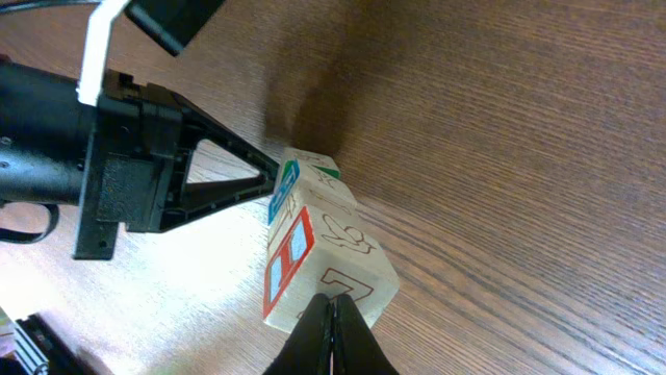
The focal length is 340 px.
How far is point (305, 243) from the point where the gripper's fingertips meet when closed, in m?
0.02

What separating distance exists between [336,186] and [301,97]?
78 mm

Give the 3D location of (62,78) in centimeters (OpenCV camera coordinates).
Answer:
(-11.1, -4.5, 13.8)

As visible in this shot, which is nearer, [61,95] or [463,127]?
[61,95]

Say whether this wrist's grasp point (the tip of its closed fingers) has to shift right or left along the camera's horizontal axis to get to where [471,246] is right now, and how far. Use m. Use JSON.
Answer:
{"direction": "right", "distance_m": 0.074}

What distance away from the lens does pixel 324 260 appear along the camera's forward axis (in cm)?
9.6

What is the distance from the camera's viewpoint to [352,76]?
19.6 centimetres

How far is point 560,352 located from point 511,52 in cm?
14.5

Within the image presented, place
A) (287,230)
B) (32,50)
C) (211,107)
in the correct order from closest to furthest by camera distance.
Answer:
(287,230) → (211,107) → (32,50)

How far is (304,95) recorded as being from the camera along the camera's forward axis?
21.3 cm

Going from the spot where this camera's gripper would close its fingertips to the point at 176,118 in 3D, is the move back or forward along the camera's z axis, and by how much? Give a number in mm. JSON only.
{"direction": "forward", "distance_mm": 38}

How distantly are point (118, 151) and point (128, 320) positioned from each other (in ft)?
0.97

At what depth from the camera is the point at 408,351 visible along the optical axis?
19.9 centimetres

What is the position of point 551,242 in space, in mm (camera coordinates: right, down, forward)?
(104, 26, 158)

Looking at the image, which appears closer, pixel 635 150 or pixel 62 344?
pixel 635 150

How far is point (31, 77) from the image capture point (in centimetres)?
13.0

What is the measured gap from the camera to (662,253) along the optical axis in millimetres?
139

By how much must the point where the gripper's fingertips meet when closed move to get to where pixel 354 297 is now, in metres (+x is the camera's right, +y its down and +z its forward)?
(0.007, -0.002, 0.004)

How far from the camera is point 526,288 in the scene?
16.5 cm

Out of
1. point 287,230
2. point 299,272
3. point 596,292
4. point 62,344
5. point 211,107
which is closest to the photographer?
point 299,272

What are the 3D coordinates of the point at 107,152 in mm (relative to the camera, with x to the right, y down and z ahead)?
(-81, -12, 122)

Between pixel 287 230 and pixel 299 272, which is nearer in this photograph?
pixel 299 272

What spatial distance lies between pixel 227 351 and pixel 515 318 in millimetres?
219

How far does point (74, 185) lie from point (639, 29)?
240mm

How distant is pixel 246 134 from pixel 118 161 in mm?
119

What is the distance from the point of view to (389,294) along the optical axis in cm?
9.9

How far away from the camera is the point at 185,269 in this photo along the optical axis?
28.9cm
